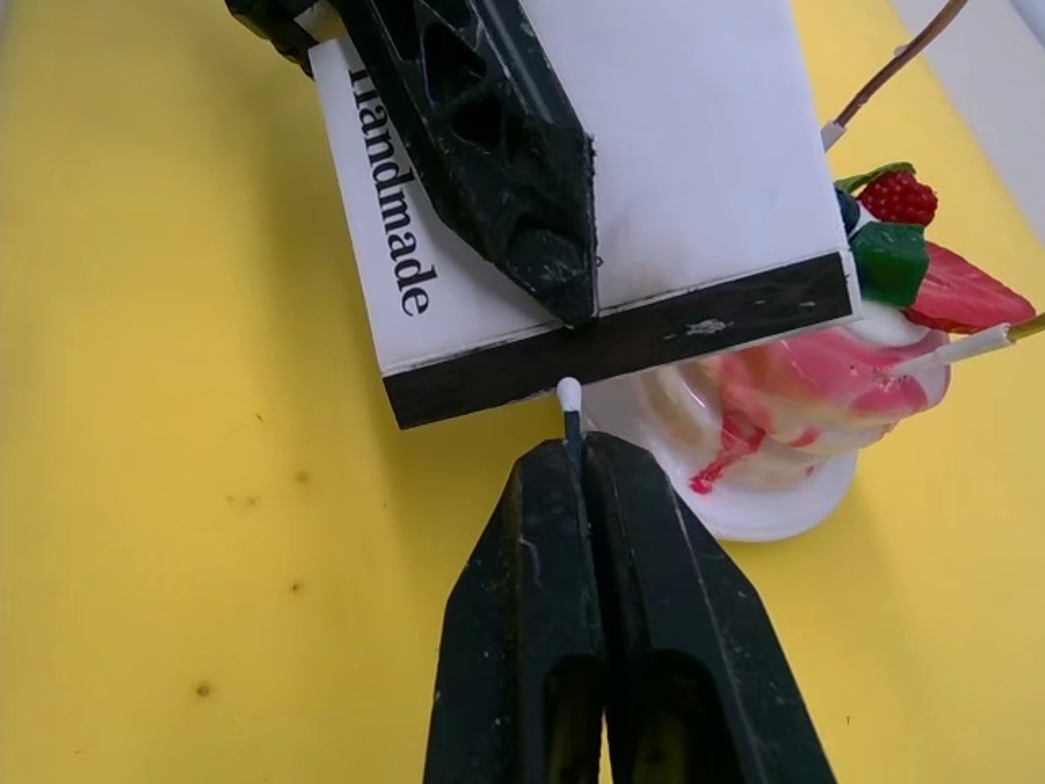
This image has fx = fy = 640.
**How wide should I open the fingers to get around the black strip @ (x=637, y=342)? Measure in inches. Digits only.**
0.4

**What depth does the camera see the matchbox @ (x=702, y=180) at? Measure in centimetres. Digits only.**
10.8

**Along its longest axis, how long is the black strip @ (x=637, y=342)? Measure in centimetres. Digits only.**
8.3

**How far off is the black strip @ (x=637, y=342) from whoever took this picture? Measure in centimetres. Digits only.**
10.9

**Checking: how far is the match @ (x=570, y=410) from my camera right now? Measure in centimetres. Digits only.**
10.8

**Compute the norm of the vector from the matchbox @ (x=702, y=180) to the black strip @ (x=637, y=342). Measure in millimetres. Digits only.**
30

